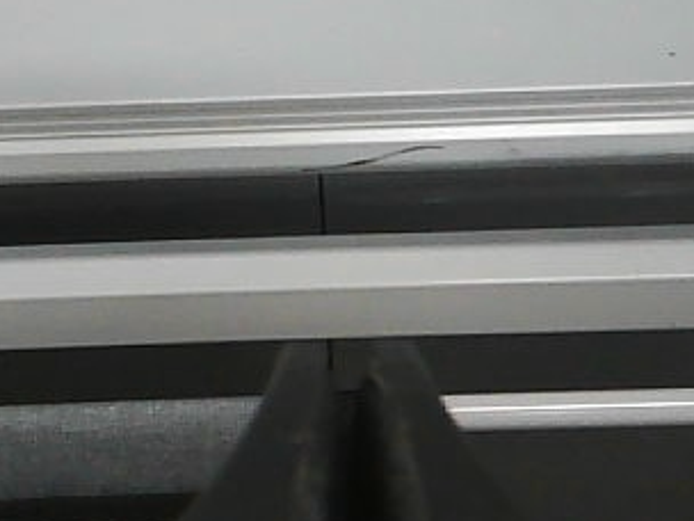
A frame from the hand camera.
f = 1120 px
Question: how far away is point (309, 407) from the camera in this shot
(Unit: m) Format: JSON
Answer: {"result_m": 0.098}

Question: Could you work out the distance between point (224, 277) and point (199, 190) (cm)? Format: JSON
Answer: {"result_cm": 3.0}

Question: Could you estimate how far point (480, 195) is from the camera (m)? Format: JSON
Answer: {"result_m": 0.258}

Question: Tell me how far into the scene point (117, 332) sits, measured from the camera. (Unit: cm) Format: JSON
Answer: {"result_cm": 28.3}

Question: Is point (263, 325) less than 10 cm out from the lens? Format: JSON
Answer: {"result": false}

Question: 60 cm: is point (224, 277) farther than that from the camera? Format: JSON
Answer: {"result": false}

